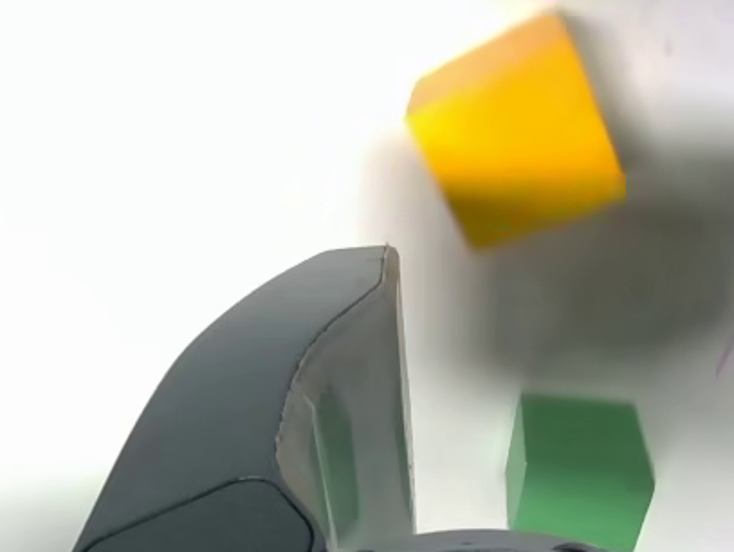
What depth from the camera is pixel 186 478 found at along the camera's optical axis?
0.08m

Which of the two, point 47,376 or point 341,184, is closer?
point 341,184

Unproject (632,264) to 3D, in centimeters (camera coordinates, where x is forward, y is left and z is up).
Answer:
(21.7, -8.3, 0.4)

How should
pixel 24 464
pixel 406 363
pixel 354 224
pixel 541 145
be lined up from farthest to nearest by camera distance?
pixel 24 464, pixel 406 363, pixel 354 224, pixel 541 145

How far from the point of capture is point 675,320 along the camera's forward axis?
224 mm

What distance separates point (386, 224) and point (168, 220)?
0.07 m

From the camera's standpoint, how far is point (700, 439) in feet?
0.81

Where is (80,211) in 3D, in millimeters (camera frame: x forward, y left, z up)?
(237, 95, 21)

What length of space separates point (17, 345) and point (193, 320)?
75mm

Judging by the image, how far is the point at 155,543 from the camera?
69 mm

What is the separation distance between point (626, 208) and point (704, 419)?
0.09 metres

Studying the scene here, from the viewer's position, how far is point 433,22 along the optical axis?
19.2cm

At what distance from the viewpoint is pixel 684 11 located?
18.1 cm

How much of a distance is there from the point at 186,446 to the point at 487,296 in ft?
0.53

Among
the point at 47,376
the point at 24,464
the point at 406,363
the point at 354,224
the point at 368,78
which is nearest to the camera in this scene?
the point at 368,78

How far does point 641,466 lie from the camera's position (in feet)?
0.70

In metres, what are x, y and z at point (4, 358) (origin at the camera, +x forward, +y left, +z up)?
(0.274, 0.140, -0.032)

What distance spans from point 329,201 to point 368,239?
0.057 ft

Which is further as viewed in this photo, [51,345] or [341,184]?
[51,345]

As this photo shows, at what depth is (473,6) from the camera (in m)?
0.19

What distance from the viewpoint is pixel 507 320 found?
0.765 feet

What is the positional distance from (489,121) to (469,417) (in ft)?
0.42

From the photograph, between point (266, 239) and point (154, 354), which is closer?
point (266, 239)
